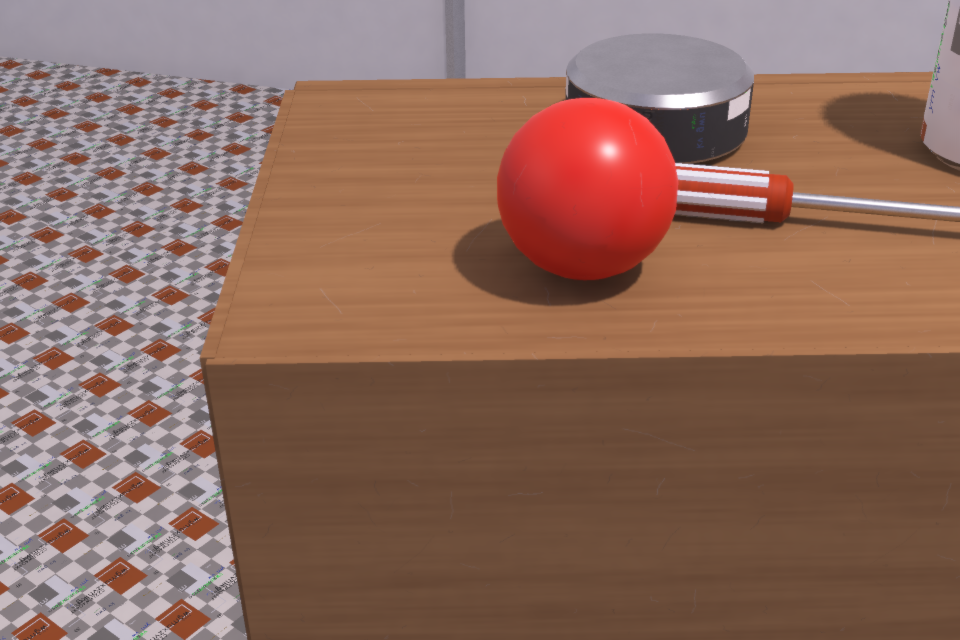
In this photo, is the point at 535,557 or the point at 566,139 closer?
the point at 566,139

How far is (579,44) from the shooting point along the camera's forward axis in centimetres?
392.3

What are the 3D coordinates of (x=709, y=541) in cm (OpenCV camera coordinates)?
(8.8, 8.5, 45.3)

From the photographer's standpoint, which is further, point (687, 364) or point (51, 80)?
point (51, 80)

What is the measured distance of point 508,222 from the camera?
42.9 centimetres

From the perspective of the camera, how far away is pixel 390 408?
1.364 feet

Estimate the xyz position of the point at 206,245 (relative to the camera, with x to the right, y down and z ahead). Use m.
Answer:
(-0.778, -0.212, 3.376)

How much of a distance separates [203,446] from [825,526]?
2.30m

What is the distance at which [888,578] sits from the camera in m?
0.47

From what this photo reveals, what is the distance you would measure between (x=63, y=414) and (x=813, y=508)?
2526 mm

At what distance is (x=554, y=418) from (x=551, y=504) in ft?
0.13

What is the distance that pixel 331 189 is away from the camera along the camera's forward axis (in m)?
0.51

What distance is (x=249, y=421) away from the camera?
1.371 feet

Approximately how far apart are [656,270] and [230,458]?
0.17 m

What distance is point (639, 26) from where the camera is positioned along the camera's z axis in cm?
383.1

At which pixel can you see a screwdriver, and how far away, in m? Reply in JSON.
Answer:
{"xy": [776, 198], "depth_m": 0.472}

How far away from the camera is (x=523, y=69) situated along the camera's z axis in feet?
13.22

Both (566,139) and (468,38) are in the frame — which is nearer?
(566,139)
